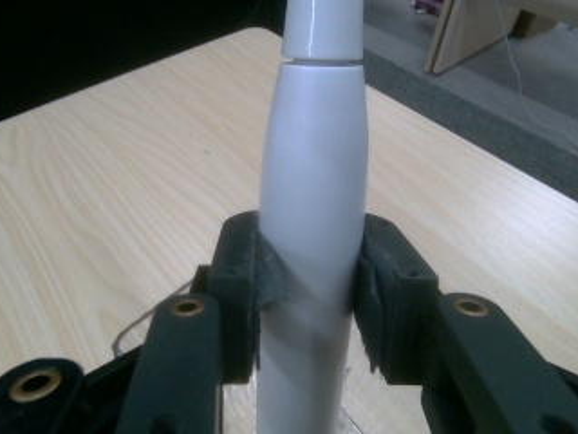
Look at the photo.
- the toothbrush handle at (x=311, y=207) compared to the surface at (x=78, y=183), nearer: The toothbrush handle at (x=311, y=207)
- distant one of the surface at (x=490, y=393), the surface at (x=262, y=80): The surface at (x=262, y=80)
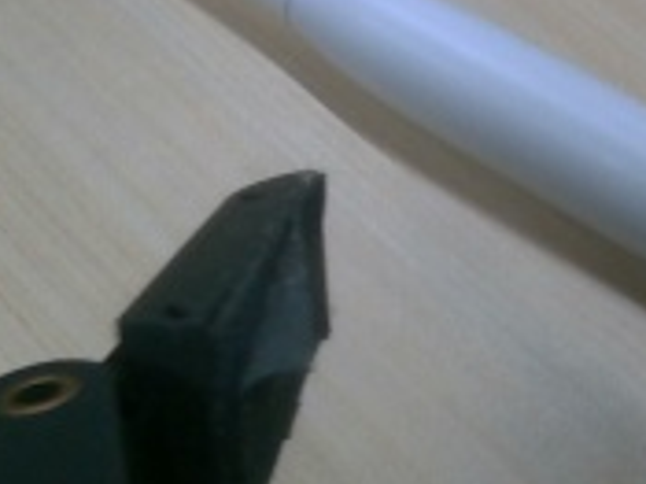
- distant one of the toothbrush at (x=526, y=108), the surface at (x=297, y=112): The surface at (x=297, y=112)
